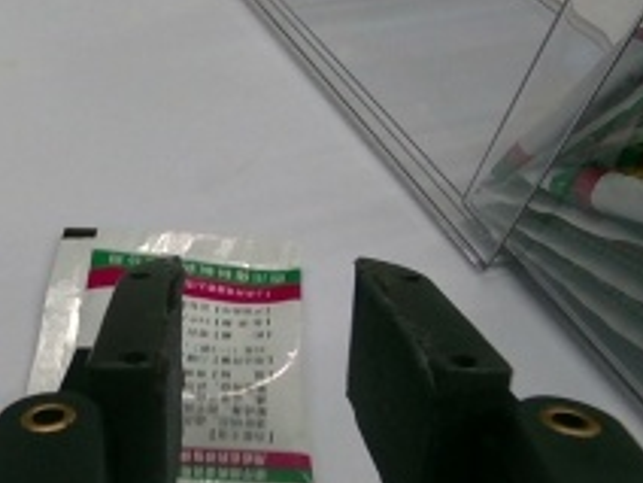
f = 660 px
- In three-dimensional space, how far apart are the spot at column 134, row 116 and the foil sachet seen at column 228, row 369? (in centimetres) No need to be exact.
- about 11 cm
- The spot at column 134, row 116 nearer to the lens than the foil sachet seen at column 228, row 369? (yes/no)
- no
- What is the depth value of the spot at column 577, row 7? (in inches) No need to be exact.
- about 7 in
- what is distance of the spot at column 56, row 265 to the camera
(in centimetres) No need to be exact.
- about 18 cm
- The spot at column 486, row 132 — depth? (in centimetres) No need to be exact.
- about 26 cm
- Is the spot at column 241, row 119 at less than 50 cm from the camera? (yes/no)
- yes
